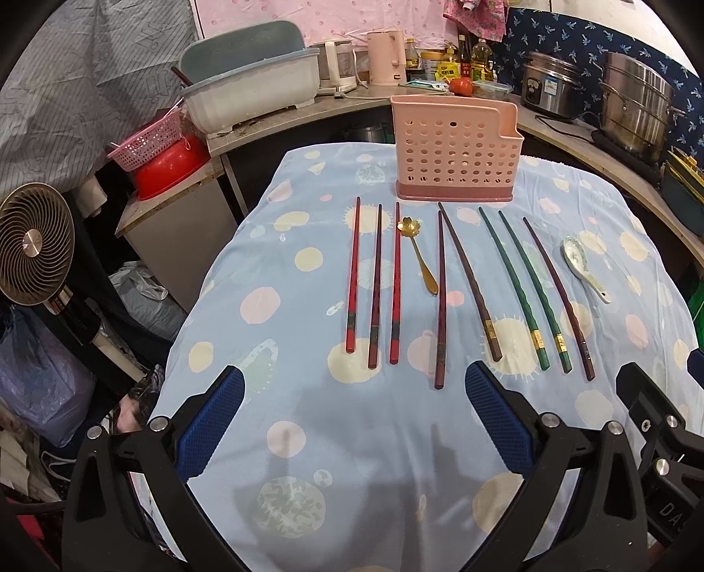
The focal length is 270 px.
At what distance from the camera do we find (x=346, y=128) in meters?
0.859

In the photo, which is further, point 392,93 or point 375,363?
point 392,93

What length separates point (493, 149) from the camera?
0.971 ft

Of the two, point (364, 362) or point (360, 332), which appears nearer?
point (364, 362)

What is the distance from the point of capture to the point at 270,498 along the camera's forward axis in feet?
0.483

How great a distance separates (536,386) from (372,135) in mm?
906

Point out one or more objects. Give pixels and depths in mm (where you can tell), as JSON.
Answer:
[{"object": "white ceramic spoon", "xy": [584, 265], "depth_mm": 249}, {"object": "blue dotted cloth", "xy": [352, 440], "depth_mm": 178}, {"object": "pink perforated utensil holder", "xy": [455, 150], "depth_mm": 306}, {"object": "dish tub", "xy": [250, 93], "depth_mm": 546}, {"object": "fan", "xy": [33, 244]}, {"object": "gold spoon", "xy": [420, 258], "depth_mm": 296}]

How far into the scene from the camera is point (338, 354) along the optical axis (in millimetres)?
230

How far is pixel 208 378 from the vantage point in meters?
0.219

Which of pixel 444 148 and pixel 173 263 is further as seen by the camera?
pixel 173 263

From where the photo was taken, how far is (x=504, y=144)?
0.951 feet

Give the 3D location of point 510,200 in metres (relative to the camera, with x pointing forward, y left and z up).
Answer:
(0.353, -0.244, 0.131)

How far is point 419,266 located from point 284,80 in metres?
0.658

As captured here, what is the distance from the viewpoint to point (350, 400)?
0.659 ft

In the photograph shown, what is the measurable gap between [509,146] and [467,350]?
28.0 centimetres

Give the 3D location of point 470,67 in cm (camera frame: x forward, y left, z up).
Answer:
(84.0, -53.4, 98.7)

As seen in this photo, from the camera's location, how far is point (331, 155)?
48.6cm

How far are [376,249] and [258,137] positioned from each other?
1.550 ft
